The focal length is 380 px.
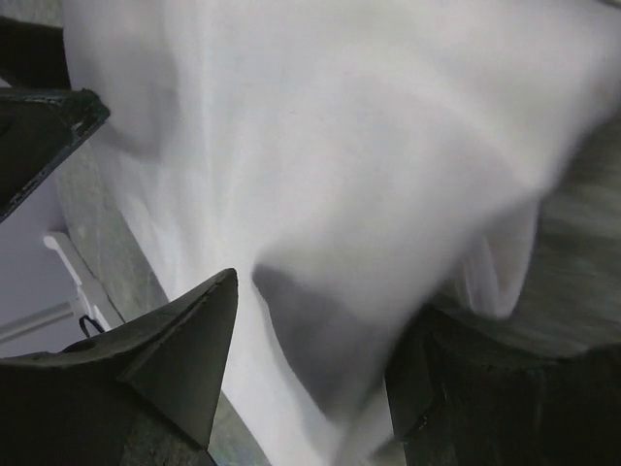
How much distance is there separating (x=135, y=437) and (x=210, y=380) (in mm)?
43

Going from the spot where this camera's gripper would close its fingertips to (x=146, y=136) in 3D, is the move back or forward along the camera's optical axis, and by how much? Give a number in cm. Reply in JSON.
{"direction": "forward", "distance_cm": 5.0}

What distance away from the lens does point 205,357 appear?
0.109 meters

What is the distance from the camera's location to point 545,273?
0.105 metres

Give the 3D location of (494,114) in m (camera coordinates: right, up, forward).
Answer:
(0.038, 0.025, 0.082)

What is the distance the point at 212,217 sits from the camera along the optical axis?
0.175 metres

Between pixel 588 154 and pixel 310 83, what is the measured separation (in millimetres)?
76

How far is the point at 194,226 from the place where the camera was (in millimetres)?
190

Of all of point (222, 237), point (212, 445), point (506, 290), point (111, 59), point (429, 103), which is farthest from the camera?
point (212, 445)

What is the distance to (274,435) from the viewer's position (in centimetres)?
19.8

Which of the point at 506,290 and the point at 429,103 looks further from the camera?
the point at 506,290

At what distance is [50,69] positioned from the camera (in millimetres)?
228

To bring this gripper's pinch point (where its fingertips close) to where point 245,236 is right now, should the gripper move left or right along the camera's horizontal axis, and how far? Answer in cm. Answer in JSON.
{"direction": "left", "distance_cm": 2.5}

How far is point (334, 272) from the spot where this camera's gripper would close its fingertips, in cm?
2.3

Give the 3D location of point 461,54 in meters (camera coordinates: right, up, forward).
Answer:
(0.031, 0.039, 0.083)

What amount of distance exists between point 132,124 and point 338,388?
172 mm

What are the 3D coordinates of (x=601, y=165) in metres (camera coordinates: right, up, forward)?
(0.066, 0.015, 0.088)

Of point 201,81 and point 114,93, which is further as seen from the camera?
point 114,93

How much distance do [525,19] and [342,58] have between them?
45mm

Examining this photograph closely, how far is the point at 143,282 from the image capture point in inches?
15.87

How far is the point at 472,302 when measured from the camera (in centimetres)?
12.1

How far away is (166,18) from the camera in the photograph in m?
0.161

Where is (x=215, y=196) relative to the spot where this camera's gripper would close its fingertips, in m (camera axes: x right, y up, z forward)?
(-0.040, 0.034, 0.018)

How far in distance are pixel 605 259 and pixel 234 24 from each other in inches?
5.16

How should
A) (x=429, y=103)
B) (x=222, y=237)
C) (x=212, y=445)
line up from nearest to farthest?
1. (x=429, y=103)
2. (x=222, y=237)
3. (x=212, y=445)

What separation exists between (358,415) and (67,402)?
11.5cm

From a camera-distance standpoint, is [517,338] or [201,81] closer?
[517,338]
